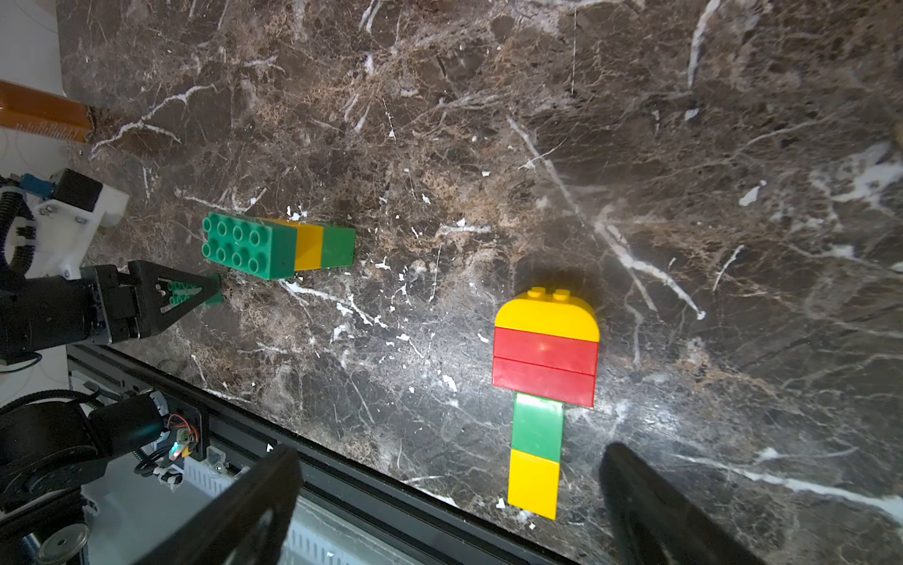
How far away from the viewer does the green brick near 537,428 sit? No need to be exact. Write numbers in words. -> twenty-one centimetres
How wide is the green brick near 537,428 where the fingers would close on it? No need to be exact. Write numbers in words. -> three centimetres
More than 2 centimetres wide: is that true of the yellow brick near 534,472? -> yes
